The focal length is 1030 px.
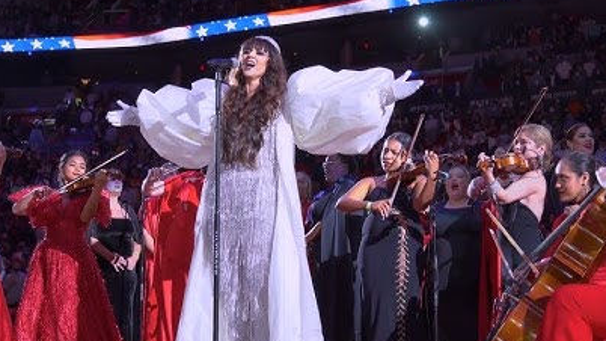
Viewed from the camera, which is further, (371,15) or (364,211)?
(371,15)

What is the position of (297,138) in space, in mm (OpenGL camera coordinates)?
(-26, 162, -5143)

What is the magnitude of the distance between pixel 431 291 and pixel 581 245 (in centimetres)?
211

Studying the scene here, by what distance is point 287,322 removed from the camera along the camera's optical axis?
483 cm

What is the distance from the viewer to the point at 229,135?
16.9ft

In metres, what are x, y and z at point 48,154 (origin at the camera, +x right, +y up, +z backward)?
(-6.14, 0.38, -24.76)

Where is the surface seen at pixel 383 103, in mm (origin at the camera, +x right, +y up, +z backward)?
(390, 325, -4970)

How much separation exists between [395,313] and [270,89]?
1.61 meters

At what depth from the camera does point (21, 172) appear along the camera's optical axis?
23.9 m

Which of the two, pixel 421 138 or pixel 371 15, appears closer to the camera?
pixel 421 138

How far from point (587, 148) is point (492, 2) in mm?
17953

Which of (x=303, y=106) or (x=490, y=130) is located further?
(x=490, y=130)

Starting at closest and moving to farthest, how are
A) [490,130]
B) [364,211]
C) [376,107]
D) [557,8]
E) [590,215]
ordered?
[590,215] < [376,107] < [364,211] < [490,130] < [557,8]

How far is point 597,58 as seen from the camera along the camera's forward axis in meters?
19.9

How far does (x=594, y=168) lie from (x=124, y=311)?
4.15 m

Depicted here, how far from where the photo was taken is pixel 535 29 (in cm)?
2232

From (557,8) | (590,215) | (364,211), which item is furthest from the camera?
(557,8)

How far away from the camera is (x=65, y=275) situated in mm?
6613

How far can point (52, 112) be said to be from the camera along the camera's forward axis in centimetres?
2961

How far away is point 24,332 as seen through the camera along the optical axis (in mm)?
6501

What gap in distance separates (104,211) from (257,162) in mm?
2227

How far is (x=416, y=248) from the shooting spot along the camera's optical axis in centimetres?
607

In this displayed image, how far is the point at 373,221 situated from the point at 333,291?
1.46 meters
